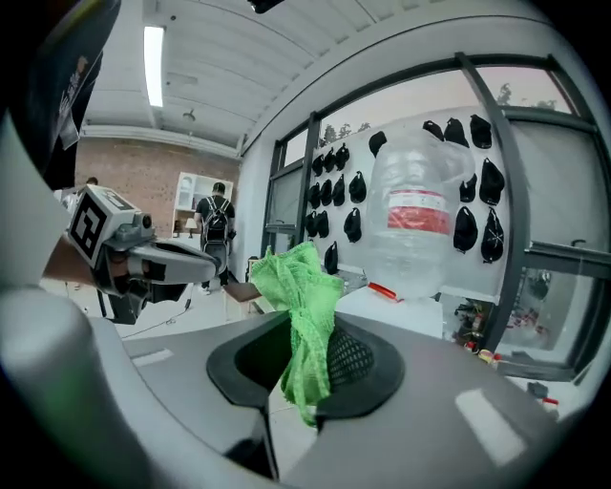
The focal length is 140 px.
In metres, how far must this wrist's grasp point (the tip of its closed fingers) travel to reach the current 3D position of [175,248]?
0.193

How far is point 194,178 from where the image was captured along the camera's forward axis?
2092mm

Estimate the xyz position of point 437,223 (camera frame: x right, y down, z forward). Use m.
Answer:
(0.307, -0.040, 0.268)

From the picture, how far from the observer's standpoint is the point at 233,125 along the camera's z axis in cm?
203.0

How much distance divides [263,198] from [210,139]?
6.412 feet

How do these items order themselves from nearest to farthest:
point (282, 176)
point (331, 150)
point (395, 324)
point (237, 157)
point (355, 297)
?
point (395, 324) < point (355, 297) < point (331, 150) < point (282, 176) < point (237, 157)

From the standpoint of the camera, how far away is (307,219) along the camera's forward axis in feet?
4.816

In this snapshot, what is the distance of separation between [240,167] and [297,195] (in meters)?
2.051

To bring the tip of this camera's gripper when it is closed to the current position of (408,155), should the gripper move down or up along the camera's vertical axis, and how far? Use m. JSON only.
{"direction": "up", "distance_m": 0.277}

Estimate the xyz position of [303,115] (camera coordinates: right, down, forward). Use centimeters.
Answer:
(-5.2, -166.5, 153.9)

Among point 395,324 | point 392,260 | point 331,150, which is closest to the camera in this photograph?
point 395,324

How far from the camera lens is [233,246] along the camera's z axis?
2.630 meters

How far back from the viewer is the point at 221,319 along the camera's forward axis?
4.403ft

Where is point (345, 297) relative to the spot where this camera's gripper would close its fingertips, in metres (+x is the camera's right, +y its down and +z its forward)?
(0.126, 0.123, 0.317)

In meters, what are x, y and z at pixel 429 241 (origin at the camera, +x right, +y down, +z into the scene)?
(0.282, 0.000, 0.274)

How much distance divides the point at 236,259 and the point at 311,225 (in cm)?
174.8

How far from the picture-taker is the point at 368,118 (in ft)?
3.337

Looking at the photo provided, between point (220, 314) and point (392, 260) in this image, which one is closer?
point (392, 260)

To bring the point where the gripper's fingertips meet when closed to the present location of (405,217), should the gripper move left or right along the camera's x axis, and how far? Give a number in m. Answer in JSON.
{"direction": "right", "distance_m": 0.243}

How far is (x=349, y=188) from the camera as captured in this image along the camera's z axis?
1.121 meters

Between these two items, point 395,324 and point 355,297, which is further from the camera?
point 355,297

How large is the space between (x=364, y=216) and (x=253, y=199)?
5.479 feet

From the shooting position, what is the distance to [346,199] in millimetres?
1192

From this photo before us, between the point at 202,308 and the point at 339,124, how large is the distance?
2.670 metres

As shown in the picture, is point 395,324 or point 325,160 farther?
point 325,160

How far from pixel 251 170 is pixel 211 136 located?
1.387 m

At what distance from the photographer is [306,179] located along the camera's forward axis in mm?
1473
